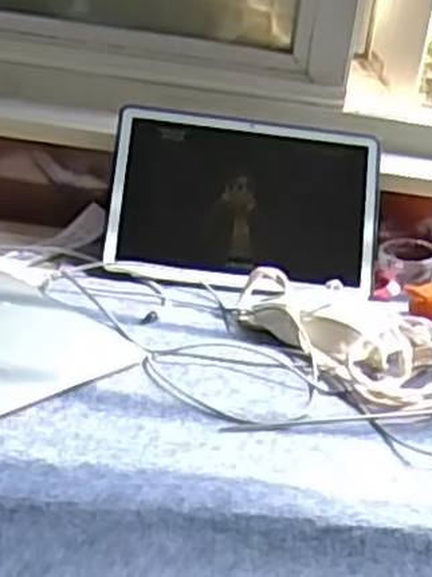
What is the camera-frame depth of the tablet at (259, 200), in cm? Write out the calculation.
Edges: (110, 187), (376, 222)
Real size parallel to the image plane ≈ 24.2 cm
Size in pixels = √((376 - 110)² + (222 - 187)²) = 268 px
Focal length ≈ 870 px
Depth = focal length · real size / size in pixels = 870 · 24.2 / 268 = 78.6 cm
